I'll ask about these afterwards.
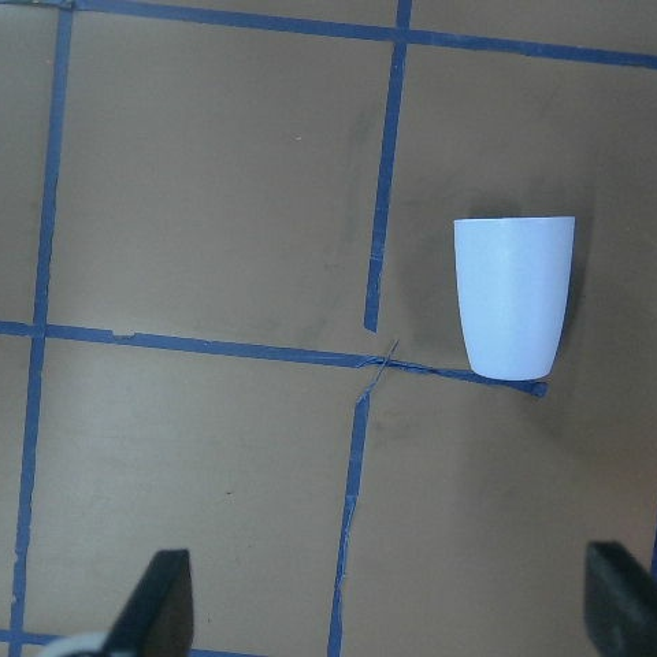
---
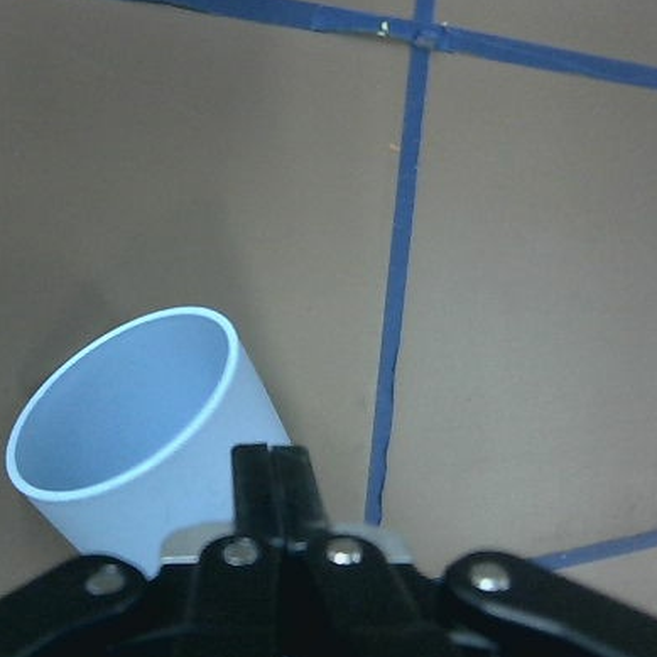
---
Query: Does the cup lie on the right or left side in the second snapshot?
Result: left
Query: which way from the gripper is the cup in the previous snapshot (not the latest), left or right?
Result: right
